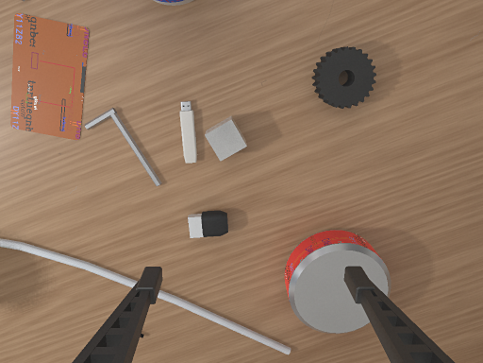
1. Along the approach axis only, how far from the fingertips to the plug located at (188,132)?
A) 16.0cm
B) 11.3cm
A) 16.0cm
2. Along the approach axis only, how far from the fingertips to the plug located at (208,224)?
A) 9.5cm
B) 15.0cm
B) 15.0cm
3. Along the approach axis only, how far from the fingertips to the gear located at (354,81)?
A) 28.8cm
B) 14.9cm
B) 14.9cm
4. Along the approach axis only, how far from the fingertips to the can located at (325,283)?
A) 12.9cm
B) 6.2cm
A) 12.9cm
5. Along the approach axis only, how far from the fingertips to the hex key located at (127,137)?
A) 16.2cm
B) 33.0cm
A) 16.2cm
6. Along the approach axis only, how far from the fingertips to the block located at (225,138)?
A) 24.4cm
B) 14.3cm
B) 14.3cm
